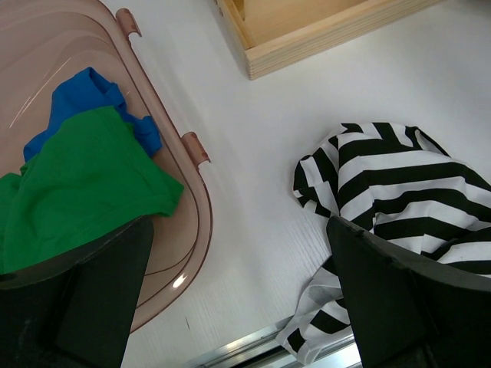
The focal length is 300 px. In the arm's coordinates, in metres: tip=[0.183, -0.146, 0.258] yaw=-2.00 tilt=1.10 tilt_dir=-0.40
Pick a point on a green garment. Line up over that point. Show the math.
Green garment: at (84, 184)
Where the gripper would land: (255, 245)
Offset right in the picture ≈ -0.192 m
Offset up in the picture ≈ 0.062 m
Picture right, in the arm's axes = (cos(yaw), sin(yaw)) = (cos(-2.00), sin(-2.00)) = (-0.416, -0.909)
Picture up, in the arm's axes = (-sin(yaw), cos(yaw)) = (0.909, -0.416)
Move = offset right · picture right + offset up · picture up = -0.192 · (-0.416, -0.909) + 0.062 · (0.909, -0.416) = (0.136, 0.149) m
Goal = tip + move = (0.183, -0.146) + (0.136, 0.149) = (0.319, 0.003) m
Length of the move = √(0.136² + 0.149²) = 0.202 m
Already lined up (within 0.02 m)? 0.202 ≥ 0.02, so no
